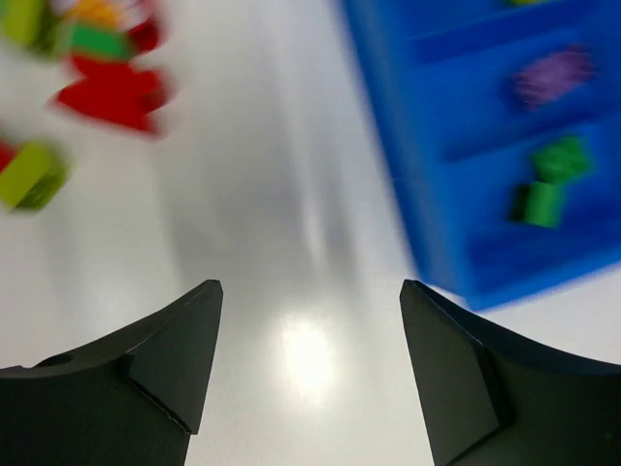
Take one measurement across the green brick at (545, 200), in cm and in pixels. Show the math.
Real size ≈ 3.4 cm
Opposite edges: (540, 225), (549, 183)
Apparent size = √((549 − 540)² + (225 − 183)²) = 43 px
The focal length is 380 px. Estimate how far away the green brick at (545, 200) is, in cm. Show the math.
Distance from the camera = focal length × real size ÷ apparent size = 380 × 3.4 ÷ 43 = 30.0 cm
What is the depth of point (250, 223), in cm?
29.4
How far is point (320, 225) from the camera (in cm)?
30.1
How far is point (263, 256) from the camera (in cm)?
29.6
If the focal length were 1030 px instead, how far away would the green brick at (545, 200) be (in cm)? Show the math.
Distance from the camera = focal length × real size ÷ apparent size = 1030 × 3.4 ÷ 43 = 81.4 cm
